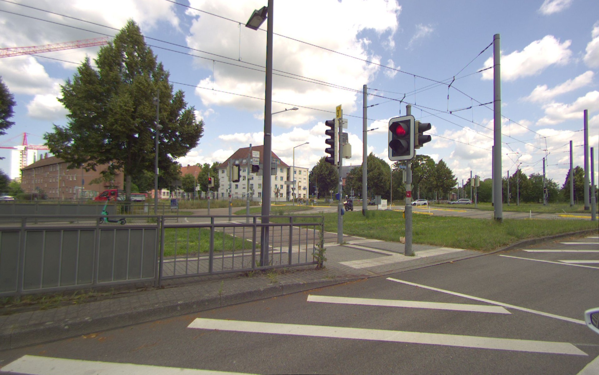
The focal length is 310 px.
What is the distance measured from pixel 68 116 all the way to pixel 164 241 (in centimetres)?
2047

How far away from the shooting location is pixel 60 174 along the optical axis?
74.5 meters

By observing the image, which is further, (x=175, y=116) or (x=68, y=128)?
(x=175, y=116)

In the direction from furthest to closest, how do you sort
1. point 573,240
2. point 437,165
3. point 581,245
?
point 437,165, point 573,240, point 581,245

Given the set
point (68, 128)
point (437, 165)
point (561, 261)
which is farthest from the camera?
point (437, 165)

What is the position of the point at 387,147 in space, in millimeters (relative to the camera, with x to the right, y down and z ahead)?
(2054, -960, 7368)

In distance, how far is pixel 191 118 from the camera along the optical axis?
90.6 ft

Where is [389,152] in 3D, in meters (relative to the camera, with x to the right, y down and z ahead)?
(2.10, -0.87, 7.37)

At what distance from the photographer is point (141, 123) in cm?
2381

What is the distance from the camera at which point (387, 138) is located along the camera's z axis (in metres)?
7.38

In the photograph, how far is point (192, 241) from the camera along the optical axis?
8.79m

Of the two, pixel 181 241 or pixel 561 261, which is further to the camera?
pixel 181 241

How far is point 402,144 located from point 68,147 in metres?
25.0

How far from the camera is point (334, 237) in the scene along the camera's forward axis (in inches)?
405

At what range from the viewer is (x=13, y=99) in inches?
863

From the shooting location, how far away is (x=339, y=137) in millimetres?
9540

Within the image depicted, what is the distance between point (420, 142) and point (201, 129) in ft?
73.9

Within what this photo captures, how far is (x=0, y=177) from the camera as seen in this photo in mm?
72904

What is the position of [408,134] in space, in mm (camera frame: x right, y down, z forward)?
(2448, -1212, 7045)

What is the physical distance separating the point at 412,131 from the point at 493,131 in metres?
9.58

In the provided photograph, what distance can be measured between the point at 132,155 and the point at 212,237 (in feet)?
69.9

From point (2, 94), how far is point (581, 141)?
150 feet

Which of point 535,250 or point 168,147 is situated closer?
point 535,250
